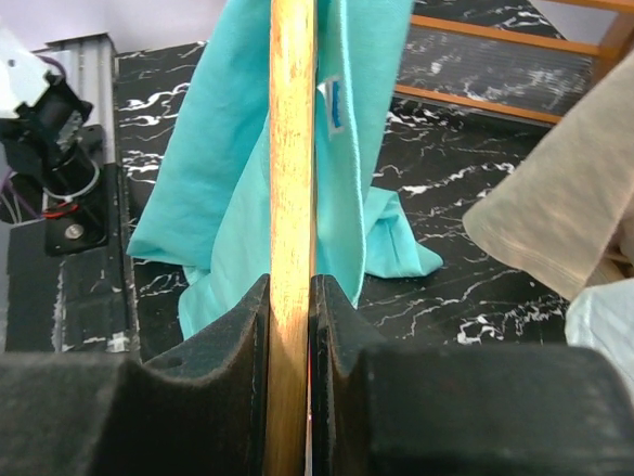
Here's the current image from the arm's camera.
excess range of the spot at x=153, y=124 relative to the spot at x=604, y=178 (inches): 14.2
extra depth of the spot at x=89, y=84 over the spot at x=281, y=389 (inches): 20.9
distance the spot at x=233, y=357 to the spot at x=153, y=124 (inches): 23.0
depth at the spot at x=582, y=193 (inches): 9.6
